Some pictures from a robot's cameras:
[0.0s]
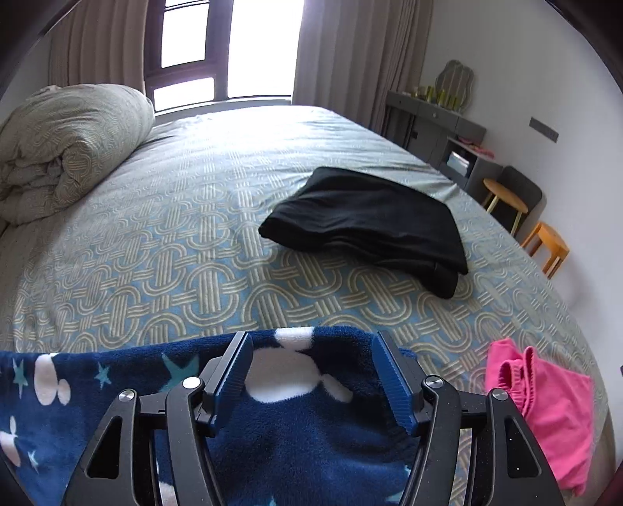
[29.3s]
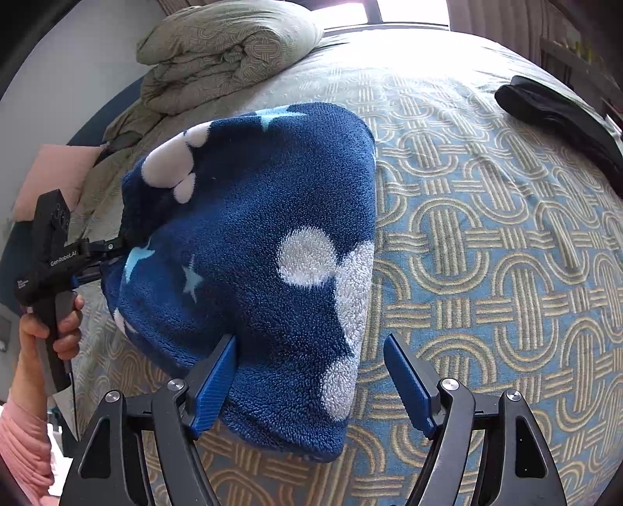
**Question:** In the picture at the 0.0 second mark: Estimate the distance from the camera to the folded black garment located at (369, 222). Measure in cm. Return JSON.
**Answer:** {"value_cm": 31.9}

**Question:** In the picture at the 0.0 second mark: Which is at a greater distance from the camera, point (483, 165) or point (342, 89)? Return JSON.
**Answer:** {"value": "point (342, 89)"}

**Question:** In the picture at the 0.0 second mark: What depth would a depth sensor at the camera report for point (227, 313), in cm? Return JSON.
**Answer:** {"value_cm": 24.3}

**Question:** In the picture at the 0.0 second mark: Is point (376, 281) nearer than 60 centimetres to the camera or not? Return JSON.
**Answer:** {"value": true}

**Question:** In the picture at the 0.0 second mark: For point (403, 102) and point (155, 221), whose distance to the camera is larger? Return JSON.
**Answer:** {"value": "point (403, 102)"}

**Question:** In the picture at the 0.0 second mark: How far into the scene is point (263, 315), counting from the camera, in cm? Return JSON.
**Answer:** {"value_cm": 24.5}

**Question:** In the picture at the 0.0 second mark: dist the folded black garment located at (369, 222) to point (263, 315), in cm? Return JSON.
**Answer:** {"value_cm": 18.9}

